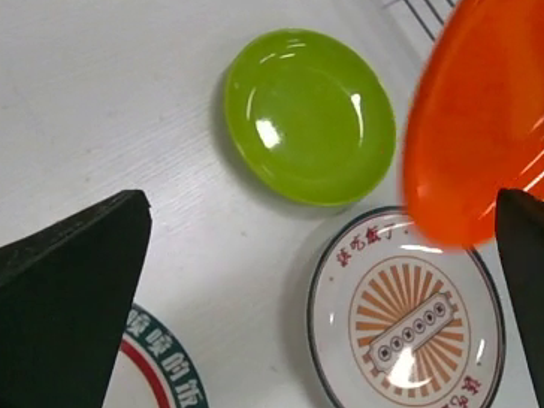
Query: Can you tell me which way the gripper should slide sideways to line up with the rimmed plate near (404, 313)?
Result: right
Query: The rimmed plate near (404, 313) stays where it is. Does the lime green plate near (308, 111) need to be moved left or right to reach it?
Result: right
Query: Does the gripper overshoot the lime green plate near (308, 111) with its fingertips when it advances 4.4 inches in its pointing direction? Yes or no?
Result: no
